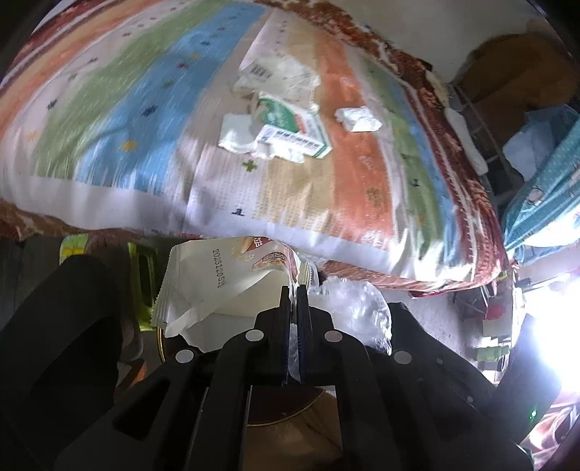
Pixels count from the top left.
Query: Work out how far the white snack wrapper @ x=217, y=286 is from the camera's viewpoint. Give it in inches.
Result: 5.3 in
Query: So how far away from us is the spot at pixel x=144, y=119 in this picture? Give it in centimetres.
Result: 18.9 cm
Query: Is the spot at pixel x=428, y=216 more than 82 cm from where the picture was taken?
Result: no
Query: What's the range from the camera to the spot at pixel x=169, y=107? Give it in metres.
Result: 0.207 m
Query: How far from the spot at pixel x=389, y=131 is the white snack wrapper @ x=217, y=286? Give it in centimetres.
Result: 49.6 cm
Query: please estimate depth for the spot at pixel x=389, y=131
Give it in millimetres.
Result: 440 mm
